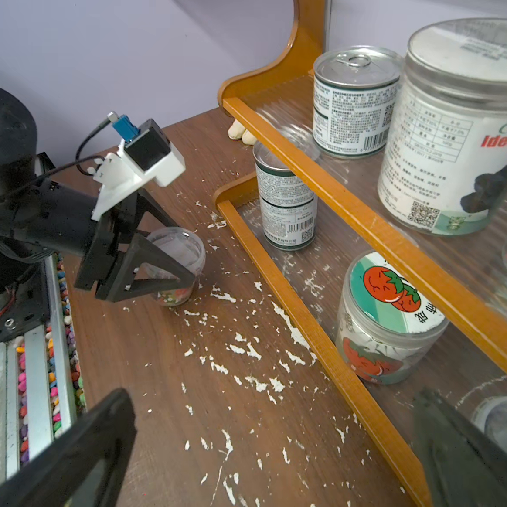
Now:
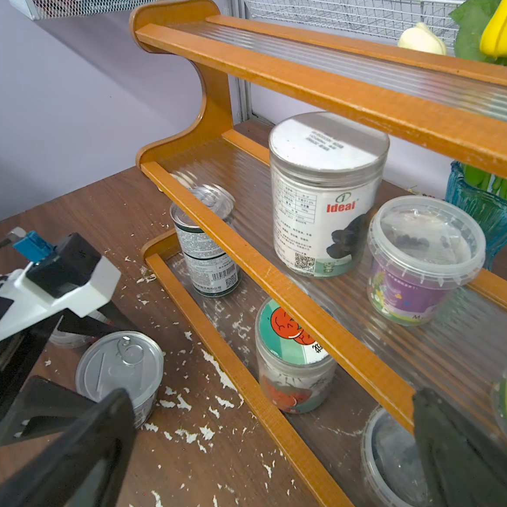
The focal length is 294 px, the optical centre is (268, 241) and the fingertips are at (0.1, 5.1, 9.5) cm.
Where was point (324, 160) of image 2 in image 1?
[495, 70]
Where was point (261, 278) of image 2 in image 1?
[366, 228]
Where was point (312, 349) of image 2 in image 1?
[415, 318]
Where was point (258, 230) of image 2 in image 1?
[354, 179]
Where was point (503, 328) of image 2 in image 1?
out of view
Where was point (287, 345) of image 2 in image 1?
[384, 308]
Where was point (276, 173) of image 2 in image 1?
[412, 93]
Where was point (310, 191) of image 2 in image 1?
[465, 115]
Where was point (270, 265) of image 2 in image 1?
[375, 215]
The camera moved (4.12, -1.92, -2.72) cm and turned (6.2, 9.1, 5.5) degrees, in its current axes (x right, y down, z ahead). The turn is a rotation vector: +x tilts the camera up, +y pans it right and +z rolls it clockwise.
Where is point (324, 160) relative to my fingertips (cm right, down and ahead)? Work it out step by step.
In image 1: (495, 70)
Lens distortion: small
Without the rotation = (495, 70) rotated by (-6.2, -9.1, -5.5) degrees = (406, 108)
Shift in x = 406 - 324 = 82 px
Pixels from centre = 406 - 268 = 138 px
Depth = (focal length * move right - pixels from centre * move ahead) / shift = (294 * 4.12 - 138 * (-2.72)) / 82 = (1211.28 - (-375.36)) / 82 = 1586.64 / 82 = 19.3 cm
Right of the camera ≈ 3.6 cm
Down from the camera ≈ -5.0 cm
Offset = (right, down, depth) - fingertips = (3.6, -5.0, 19.3) - (0.1, 5.1, 9.5) = (3.5, -10.1, 9.8) cm
Is that point where the fingertips would close? no
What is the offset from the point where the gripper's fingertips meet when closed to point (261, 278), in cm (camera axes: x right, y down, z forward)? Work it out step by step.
In image 1: (366, 228)
Lens distortion: small
Without the rotation = (366, 228) rotated by (-6.2, -9.1, -5.5) degrees = (316, 253)
Shift in x = 316 - 261 = 55 px
Pixels from centre = 316 - 268 = 48 px
Depth = (focal length * move right - pixels from centre * move ahead) / shift = (294 * 4.12 - 48 * (-2.72)) / 55 = (1211.28 - (-130.56)) / 55 = 1341.84 / 55 = 24.4 cm
Right of the camera ≈ -0.6 cm
Down from the camera ≈ 2.9 cm
Offset = (right, down, depth) - fingertips = (-0.6, 2.9, 24.4) - (0.1, 5.1, 9.5) = (-0.7, -2.2, 14.9) cm
Is that point where the fingertips would close? no
